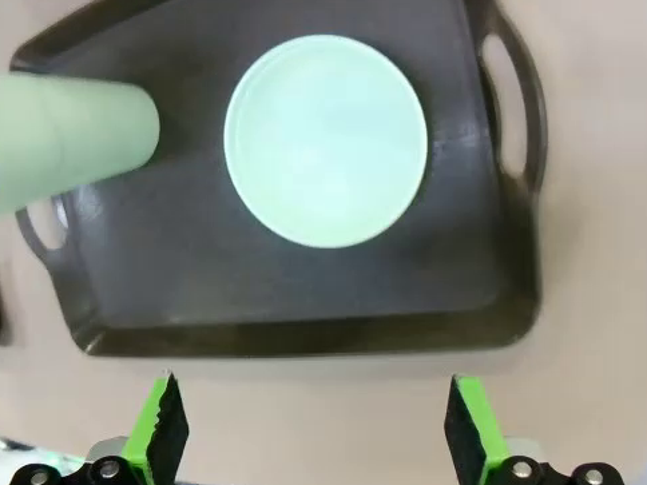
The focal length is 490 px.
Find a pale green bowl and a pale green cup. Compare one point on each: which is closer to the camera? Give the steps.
Pale green bowl: at (324, 139), depth: about 29.2 cm
Pale green cup: at (38, 148), depth: about 22.9 cm
Compare the depths: 22.9 < 29.2
Closer to the camera: pale green cup
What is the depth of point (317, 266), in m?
0.338
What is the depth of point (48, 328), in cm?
46.5
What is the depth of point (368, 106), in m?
0.282
